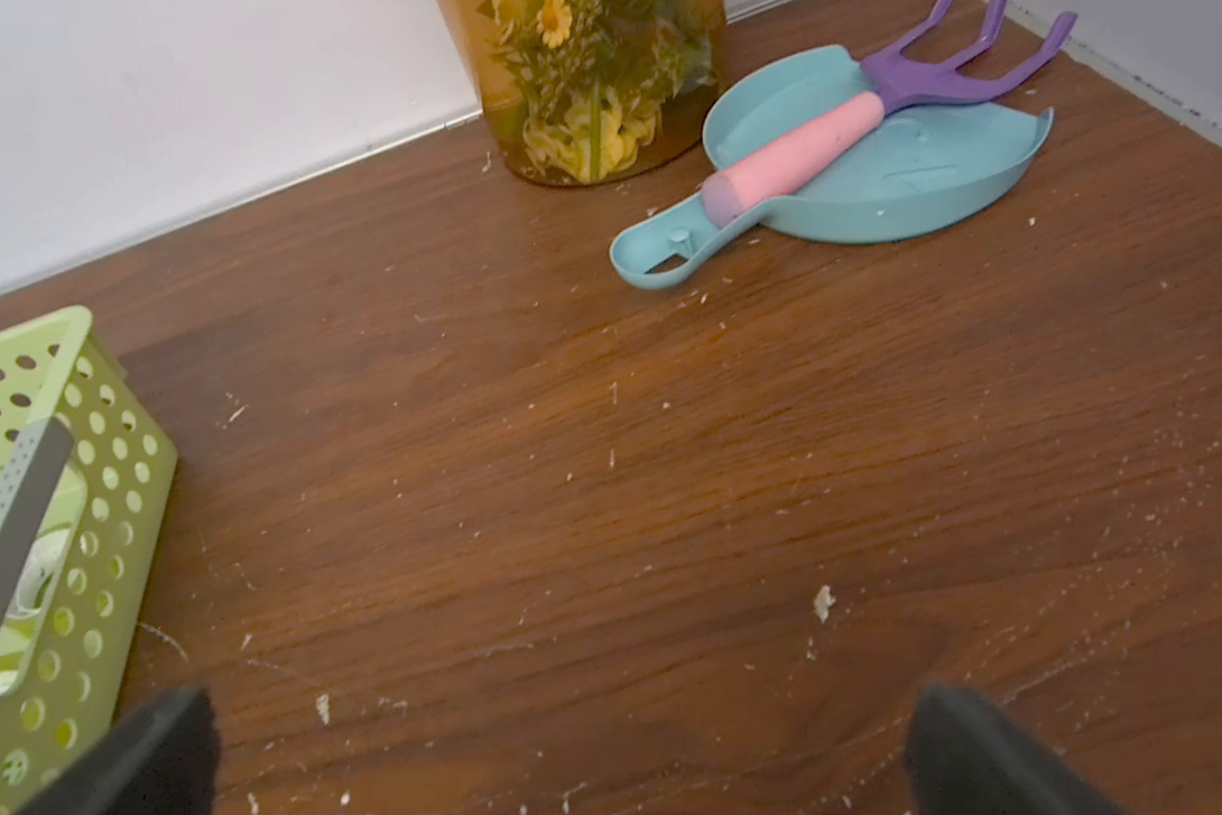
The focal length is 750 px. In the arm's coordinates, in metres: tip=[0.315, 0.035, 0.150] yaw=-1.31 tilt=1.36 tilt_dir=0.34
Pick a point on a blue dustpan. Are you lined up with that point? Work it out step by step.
Blue dustpan: at (941, 158)
Spot straight below the gripper: below the image
Gap right in the image ≈ 0.148 m
Gap up in the image ≈ 0.274 m
Image right, in the arm's axes = (cos(yaw), sin(yaw)) = (cos(-1.31), sin(-1.31)) = (0.258, -0.966)
Image up, in the arm's axes = (-sin(yaw), cos(yaw)) = (0.966, 0.258)
Move = gap right · image right + gap up · image up = 0.148 · (0.258, -0.966) + 0.274 · (0.966, 0.258) = (0.303, -0.072) m
New position = tip + move = (0.315, 0.035) + (0.303, -0.072) = (0.618, -0.037) m
Distance to move = √(0.303² + (-0.072)²) = 0.311 m
Lined up (within 0.02 m)? 0.311 ≥ 0.02, so no
